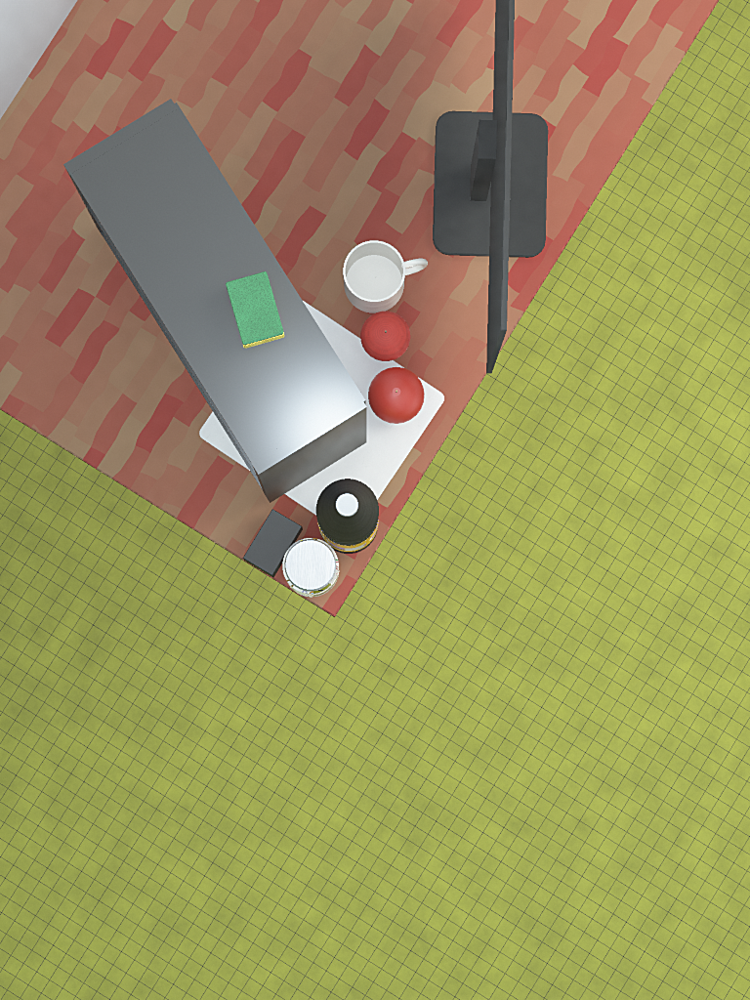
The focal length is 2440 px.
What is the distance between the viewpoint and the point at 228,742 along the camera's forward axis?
14.815 feet

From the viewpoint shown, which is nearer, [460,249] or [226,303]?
[226,303]

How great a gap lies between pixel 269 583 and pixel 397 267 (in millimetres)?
1042

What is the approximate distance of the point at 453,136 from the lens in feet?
12.09

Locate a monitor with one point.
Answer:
(486, 183)

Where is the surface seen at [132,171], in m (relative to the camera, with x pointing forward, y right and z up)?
(3.281, -0.326, 0.441)

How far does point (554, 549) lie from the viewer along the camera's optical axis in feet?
14.94

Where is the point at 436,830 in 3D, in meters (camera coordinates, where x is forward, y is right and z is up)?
(4.502, 0.112, -0.609)

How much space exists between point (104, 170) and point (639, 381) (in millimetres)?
1576

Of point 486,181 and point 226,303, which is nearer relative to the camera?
point 226,303

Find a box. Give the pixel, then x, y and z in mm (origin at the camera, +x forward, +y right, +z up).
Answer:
(272, 543), at (3578, -149, -64)

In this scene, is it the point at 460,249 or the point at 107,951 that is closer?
the point at 460,249

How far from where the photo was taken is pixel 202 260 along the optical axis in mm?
3270

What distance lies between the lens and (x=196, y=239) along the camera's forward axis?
10.737ft

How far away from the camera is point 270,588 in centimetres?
454.3

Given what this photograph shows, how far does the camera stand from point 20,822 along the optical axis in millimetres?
4500

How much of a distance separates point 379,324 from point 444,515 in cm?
101.0

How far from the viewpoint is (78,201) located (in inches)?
144.95

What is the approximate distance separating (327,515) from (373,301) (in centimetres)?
37.3
